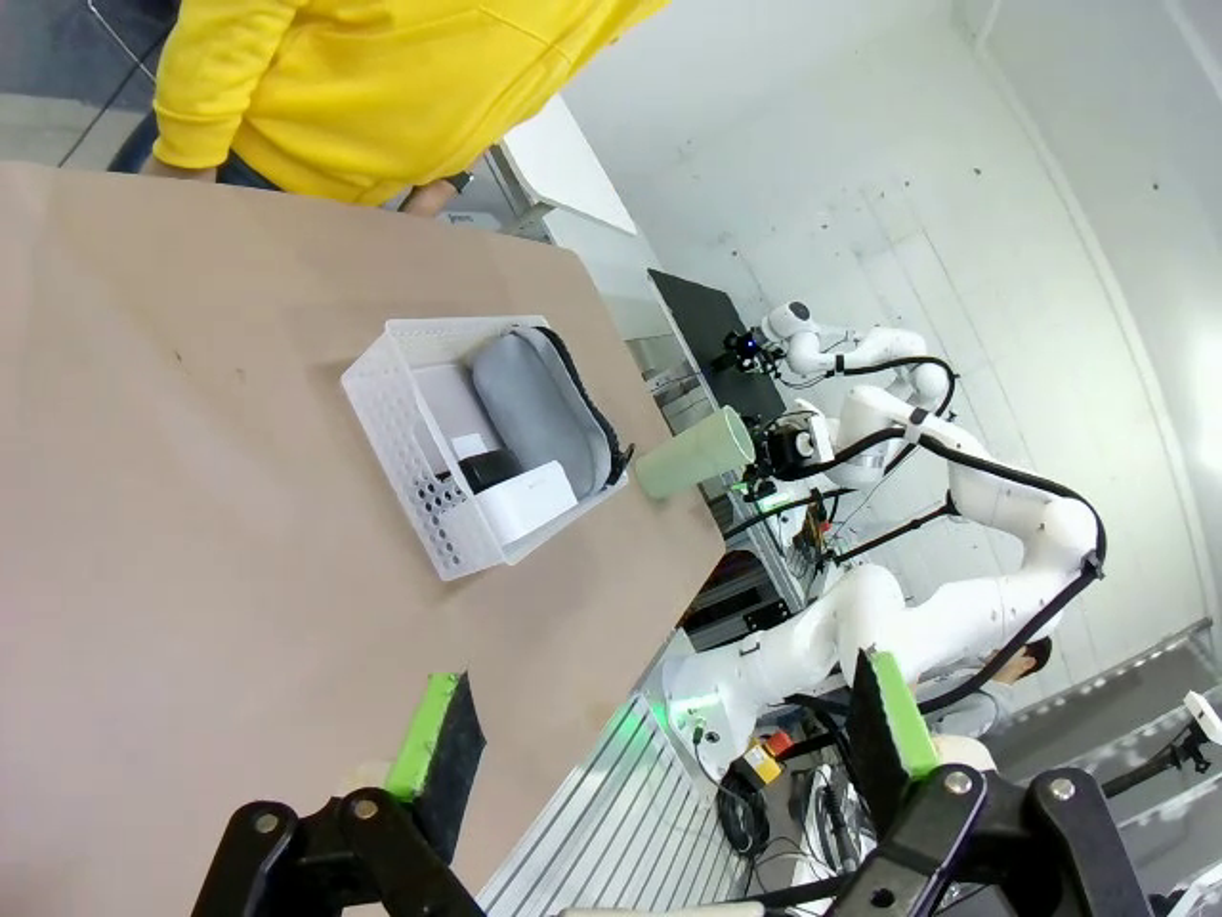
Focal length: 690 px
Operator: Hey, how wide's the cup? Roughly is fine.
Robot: 0.07 meters
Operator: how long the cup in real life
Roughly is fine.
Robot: 0.17 meters
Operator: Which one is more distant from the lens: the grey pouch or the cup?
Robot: the cup
